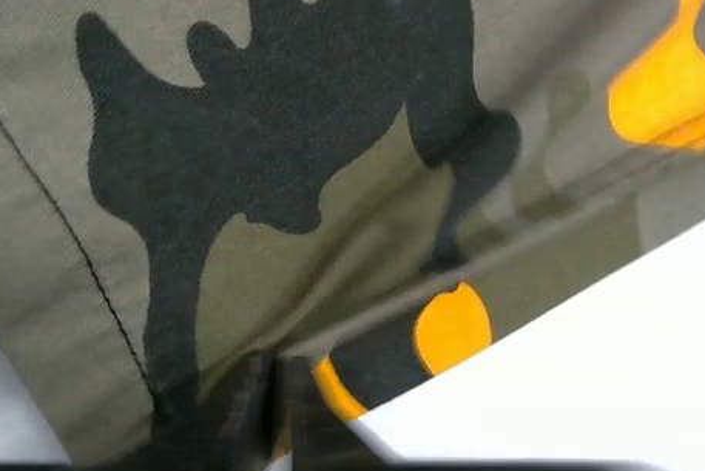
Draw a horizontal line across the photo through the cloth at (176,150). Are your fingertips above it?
no
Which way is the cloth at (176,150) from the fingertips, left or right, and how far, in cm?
left: 2.1 cm
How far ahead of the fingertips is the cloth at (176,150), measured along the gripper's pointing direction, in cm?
2.6 cm
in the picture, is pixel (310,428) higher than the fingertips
no
